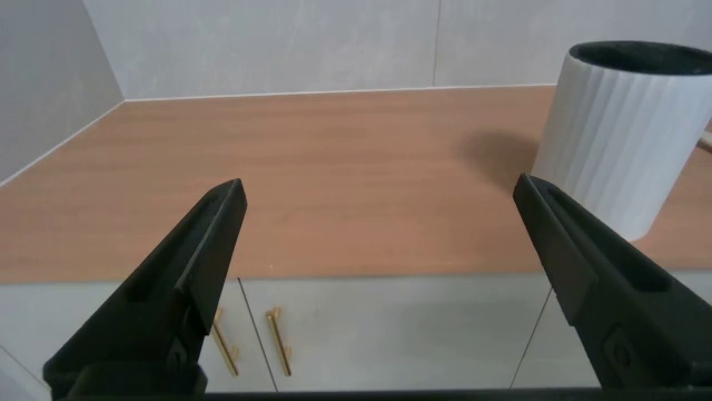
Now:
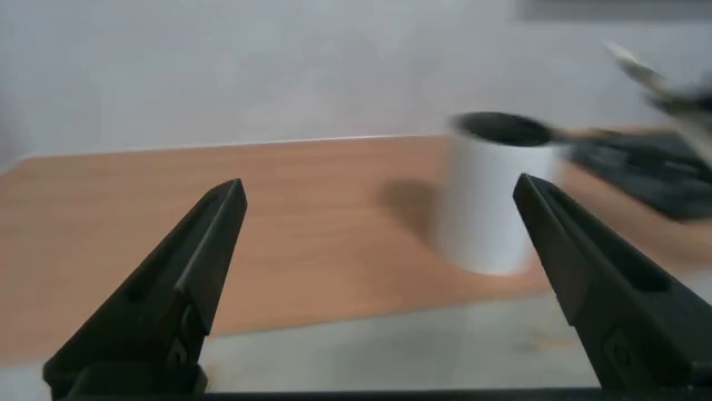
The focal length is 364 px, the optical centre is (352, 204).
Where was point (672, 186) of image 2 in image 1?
out of view
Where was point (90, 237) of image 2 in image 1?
[170, 174]
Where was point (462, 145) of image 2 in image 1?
[578, 76]
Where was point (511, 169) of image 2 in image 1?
[647, 106]
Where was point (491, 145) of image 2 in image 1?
[621, 74]
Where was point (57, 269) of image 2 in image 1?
[139, 200]
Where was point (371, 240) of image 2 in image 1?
[450, 193]
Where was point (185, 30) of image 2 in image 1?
out of view
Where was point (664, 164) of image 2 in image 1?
out of view
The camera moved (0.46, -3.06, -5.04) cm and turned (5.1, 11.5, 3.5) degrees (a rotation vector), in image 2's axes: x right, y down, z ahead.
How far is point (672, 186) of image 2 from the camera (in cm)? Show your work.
In image 1: out of view, so can't triangulate
Depth by eye ≈ 78.1 cm
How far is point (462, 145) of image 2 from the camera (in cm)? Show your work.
In image 1: (578, 76)
Lens distortion: small
Corrected for the turn = (578, 76) rotated by (-5.1, -11.5, -3.5) degrees = (477, 111)
Parallax in y = 111 - 145 = -34 px
Pixels from centre = 111 - 204 = -93 px
Depth = (focal length × move down - pixels from centre × move ahead) / parallax = (364 × (-3.06) - (-93) × (-5.04)) / (-34) = (-1113.84 - 468.72) / (-34) = -1582.56 / (-34) = 46.5 cm
